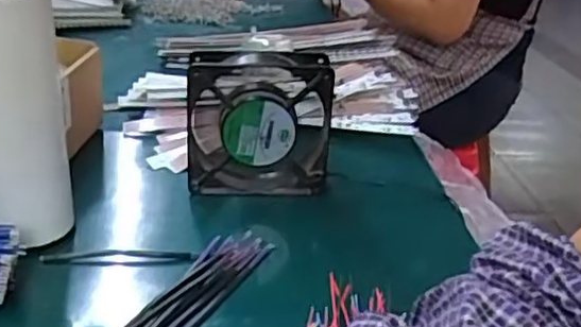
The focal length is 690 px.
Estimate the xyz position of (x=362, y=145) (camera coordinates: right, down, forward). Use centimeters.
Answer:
(6.9, -1.7, 66.1)

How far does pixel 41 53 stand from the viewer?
1.545ft

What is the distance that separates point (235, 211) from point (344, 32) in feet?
1.30

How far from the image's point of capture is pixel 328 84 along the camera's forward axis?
1.819 ft

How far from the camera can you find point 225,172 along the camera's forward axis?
1.974 feet

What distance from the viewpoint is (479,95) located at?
47.83 inches

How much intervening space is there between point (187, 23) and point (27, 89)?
2.019 ft

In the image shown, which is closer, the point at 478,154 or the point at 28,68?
the point at 28,68

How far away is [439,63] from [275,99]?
0.67 meters

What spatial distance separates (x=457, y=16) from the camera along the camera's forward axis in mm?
1113

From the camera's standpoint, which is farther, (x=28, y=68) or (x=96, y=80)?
(x=96, y=80)

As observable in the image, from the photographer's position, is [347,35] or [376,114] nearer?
[376,114]

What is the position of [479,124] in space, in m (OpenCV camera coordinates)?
(0.341, -0.071, 1.260)

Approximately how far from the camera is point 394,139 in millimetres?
677

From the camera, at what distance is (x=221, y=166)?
0.60 meters

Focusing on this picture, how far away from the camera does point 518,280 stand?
0.34 meters

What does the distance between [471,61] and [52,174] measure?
832mm

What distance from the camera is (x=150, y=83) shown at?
721mm

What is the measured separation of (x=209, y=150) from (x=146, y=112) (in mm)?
104

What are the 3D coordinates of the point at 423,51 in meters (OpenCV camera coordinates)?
(0.226, -0.192, 1.177)

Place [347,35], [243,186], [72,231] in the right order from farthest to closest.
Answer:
[347,35], [243,186], [72,231]

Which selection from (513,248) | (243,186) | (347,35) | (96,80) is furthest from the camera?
(347,35)

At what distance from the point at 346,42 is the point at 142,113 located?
1.027 ft
